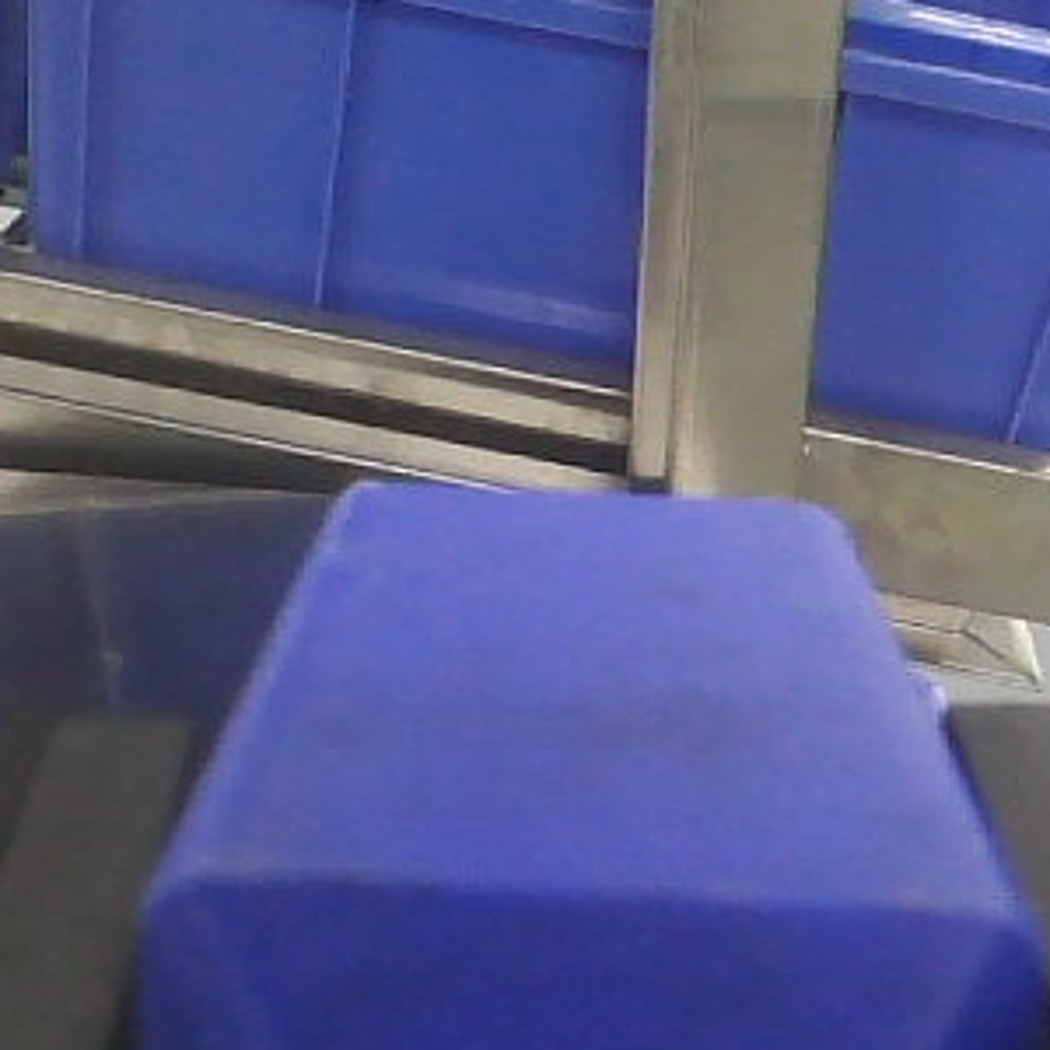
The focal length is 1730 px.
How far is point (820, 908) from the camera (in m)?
0.077
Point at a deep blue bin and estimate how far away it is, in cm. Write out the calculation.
Position in the image: (589, 922)
Opposite edges: (159, 869), (1002, 869)
Size in the image = 1002 − 159 = 843 px
Real size ≈ 3.9 cm
Distance = focal length × real size / size in the image = 1730 × 3.9 / 843 = 8.0 cm
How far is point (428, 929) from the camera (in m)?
0.077
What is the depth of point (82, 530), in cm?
60.2
